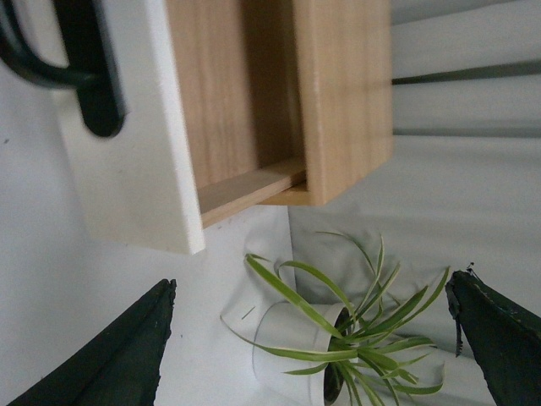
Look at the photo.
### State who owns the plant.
can't tell from the photo

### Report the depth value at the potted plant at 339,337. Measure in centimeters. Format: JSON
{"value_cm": 48.8}

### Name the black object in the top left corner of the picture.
It is a handle attached to a white door.

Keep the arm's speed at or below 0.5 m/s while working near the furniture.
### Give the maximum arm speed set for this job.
0.5 m/s

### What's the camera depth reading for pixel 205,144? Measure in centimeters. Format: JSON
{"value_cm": 24.3}

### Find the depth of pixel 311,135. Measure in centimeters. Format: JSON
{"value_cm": 22.1}

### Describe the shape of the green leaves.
long, thin and pointed

